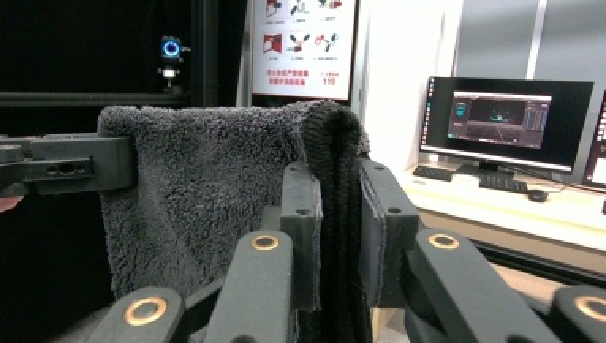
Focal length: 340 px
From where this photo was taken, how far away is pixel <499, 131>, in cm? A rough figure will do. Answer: Looks like 144 centimeters.
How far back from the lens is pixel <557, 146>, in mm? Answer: Its depth is about 1318 millimeters.
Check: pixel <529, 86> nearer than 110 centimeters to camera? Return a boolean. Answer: false
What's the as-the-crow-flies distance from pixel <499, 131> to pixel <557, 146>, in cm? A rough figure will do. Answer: ~21 centimeters
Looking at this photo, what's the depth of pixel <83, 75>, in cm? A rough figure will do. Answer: About 113 centimeters.
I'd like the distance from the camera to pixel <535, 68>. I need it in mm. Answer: Somewhere near 1509 millimeters.
